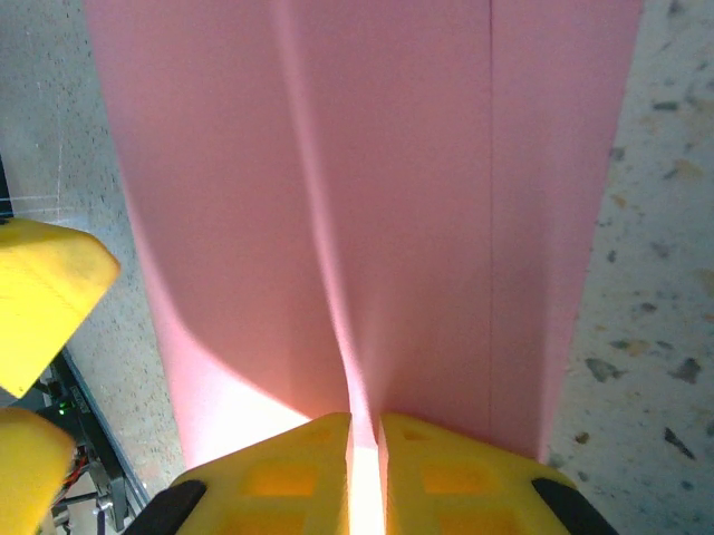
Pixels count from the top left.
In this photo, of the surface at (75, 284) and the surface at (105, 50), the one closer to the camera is the surface at (75, 284).
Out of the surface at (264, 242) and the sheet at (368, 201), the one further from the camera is the surface at (264, 242).
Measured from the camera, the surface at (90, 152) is twenty-two centimetres away.
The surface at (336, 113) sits eight centimetres from the camera.
